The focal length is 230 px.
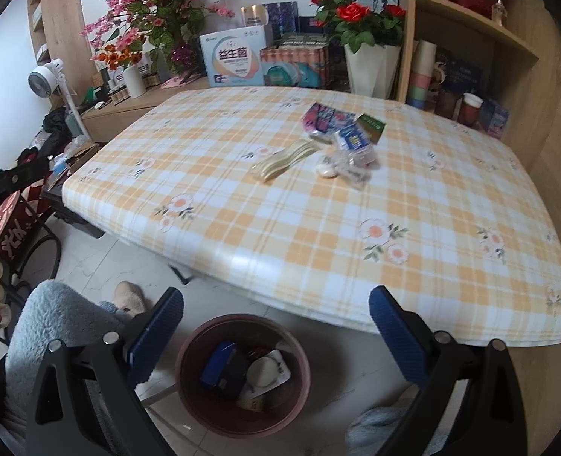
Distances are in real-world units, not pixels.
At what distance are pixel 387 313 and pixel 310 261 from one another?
0.16 meters

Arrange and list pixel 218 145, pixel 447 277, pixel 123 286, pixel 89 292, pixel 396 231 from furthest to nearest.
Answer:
pixel 89 292 → pixel 123 286 → pixel 218 145 → pixel 396 231 → pixel 447 277

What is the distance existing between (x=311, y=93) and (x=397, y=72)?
0.960 ft

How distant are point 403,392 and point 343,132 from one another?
28.16 inches

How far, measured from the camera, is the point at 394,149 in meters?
0.38

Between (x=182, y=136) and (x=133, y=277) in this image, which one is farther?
(x=133, y=277)

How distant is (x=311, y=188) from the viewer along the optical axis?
0.32 metres

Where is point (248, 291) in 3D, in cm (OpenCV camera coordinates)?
(-3.6, 7.2, 25.4)

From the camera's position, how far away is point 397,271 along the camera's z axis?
0.23 meters

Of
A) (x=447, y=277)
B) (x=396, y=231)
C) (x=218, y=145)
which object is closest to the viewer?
(x=447, y=277)

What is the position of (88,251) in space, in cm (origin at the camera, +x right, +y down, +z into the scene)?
(-99.6, 12.5, 89.3)

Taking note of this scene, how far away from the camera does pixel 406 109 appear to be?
50.2cm

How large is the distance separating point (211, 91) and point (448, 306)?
820 mm

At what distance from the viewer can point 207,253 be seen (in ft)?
0.88

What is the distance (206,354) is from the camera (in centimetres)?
46.4

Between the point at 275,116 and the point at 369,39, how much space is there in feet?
1.04

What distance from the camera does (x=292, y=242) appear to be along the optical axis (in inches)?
10.37

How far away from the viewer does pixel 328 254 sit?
0.821ft

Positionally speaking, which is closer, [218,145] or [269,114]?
[218,145]

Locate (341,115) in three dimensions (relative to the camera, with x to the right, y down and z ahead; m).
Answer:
(0.122, -0.223, 0.413)

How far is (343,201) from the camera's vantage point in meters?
0.30

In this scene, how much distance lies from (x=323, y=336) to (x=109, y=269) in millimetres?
926

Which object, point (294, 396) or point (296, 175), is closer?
point (296, 175)
